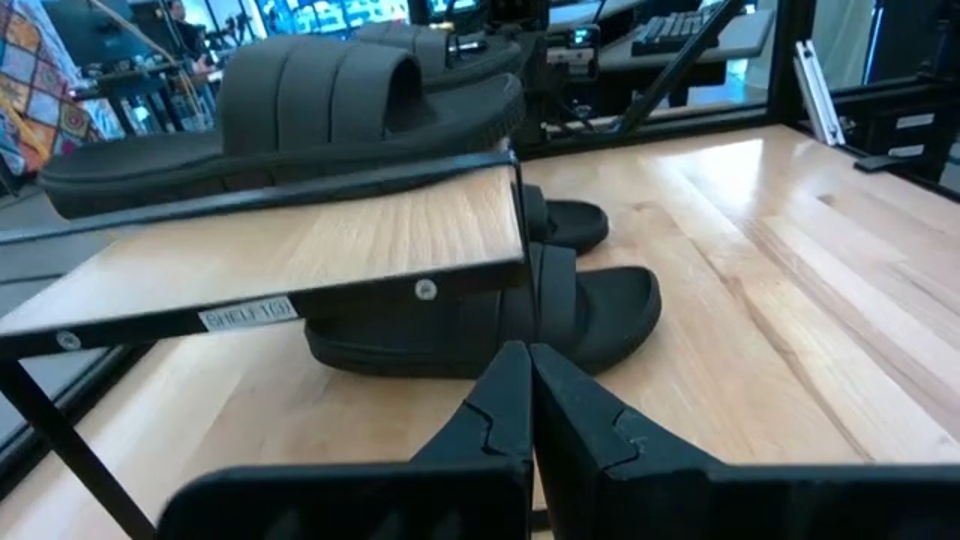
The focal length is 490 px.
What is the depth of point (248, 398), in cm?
35.8
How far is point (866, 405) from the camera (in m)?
0.27
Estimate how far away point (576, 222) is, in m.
0.48
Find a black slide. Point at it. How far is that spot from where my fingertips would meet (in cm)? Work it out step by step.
Where the fingertips would meet: at (529, 360), depth ≈ 11.0 cm
Black slide: at (327, 113), depth ≈ 23.7 cm
Ahead = object depth - fingertip depth = 23.7 - 11.0 = 12.7 cm
Right of the fingertips ≈ -8.7 cm
Down from the fingertips ≈ -9.9 cm
Straight-line distance = √(ahead² + right² + down²) = √(12.7² + (-8.7)² + (-9.9)²) = 18.3 cm
